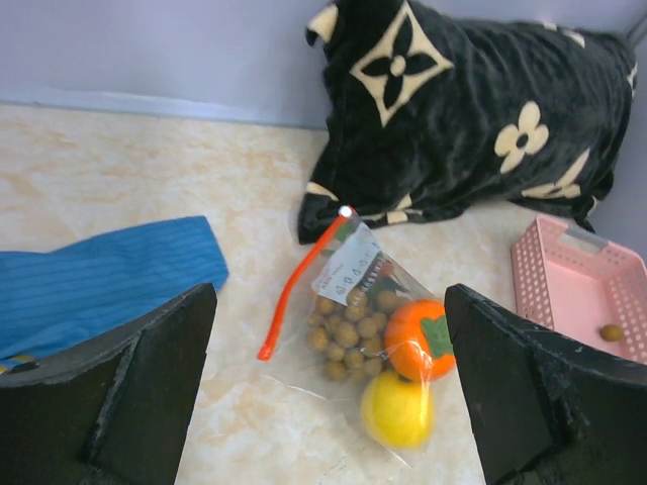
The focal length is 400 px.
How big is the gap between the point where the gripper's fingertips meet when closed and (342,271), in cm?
31.9

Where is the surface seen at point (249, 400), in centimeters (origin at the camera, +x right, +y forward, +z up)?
(-8.8, 43.7, -17.5)

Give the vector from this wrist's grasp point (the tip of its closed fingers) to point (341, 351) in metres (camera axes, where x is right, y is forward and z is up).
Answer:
(0.013, 0.284, -0.099)

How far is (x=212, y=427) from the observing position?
411mm

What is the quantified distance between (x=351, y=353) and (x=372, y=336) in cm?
3.1

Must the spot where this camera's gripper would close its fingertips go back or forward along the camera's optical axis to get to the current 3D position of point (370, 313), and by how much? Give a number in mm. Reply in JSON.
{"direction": "forward", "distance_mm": 280}

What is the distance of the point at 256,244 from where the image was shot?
0.565 meters

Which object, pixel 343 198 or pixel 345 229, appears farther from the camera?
pixel 343 198

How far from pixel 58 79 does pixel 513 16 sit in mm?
781

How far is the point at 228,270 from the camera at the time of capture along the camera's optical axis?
0.526 metres

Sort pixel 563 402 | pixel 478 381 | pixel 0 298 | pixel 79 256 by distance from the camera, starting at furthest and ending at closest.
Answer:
1. pixel 79 256
2. pixel 0 298
3. pixel 478 381
4. pixel 563 402

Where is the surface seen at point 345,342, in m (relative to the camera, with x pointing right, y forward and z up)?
(0.018, 0.426, -0.107)

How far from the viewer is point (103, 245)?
1.591 feet

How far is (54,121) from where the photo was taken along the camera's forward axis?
589mm

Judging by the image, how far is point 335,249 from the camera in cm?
51.0

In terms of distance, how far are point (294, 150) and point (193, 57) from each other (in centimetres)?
22.0

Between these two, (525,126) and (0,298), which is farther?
(525,126)

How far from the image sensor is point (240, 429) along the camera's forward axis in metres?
0.417

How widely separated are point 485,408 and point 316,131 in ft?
2.297

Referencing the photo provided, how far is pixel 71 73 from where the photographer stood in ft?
2.000

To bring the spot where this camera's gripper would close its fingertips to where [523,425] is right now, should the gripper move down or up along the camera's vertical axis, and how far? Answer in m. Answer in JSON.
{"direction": "down", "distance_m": 0.023}

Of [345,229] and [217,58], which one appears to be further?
[217,58]

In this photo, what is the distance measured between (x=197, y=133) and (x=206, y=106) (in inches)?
2.81

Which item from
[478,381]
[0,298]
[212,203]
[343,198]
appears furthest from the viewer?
[343,198]

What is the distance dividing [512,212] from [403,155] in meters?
0.335

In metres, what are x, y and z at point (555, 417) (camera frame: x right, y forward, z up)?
(0.044, 0.076, -0.034)

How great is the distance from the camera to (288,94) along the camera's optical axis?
28.77 inches
